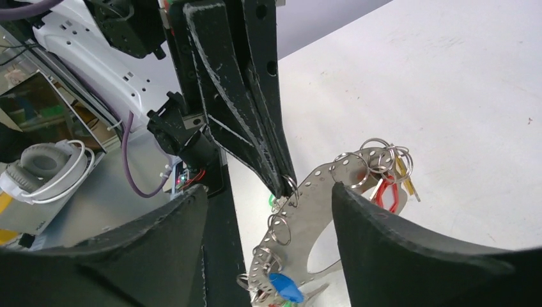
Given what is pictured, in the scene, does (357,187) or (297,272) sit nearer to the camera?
(357,187)

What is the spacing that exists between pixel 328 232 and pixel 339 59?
1.357 feet

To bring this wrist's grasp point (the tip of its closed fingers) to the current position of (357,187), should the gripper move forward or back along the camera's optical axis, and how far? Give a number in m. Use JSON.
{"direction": "forward", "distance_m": 0.030}

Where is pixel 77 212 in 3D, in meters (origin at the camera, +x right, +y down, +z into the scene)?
(-0.445, 0.130, 0.628)

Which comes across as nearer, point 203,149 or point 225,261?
point 225,261

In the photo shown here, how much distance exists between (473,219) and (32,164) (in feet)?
3.097

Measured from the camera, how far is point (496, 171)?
0.320m

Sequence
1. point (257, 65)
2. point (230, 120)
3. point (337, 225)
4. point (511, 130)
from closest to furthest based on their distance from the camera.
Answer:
point (337, 225) < point (257, 65) < point (230, 120) < point (511, 130)

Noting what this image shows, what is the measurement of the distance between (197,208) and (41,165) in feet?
2.718

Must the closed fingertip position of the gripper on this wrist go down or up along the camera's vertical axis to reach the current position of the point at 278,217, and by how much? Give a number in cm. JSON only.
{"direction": "down", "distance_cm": 2.3}

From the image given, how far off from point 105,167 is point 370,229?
77.1 cm

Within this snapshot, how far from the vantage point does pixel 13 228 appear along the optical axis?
0.663 meters

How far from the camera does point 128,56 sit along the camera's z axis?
42.9 cm

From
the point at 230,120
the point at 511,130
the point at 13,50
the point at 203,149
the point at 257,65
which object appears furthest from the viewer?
the point at 13,50

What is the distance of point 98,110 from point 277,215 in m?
0.730

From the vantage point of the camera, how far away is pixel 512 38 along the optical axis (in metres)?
0.449

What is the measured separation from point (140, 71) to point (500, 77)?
0.549 metres

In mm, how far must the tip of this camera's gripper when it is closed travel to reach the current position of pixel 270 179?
28

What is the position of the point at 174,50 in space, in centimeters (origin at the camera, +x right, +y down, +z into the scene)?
(-6.1, -6.7, 17.4)

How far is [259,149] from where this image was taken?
0.172 metres

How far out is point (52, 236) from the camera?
0.604 m

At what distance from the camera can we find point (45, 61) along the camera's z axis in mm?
629

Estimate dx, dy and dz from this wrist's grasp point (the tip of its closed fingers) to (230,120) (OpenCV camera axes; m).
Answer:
(-0.027, -0.042, 0.044)

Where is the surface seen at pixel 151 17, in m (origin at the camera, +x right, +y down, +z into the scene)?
(-0.112, -0.129, 0.256)

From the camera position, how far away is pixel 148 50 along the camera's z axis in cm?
26.6

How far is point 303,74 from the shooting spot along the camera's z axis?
632 mm

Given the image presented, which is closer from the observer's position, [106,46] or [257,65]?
[257,65]
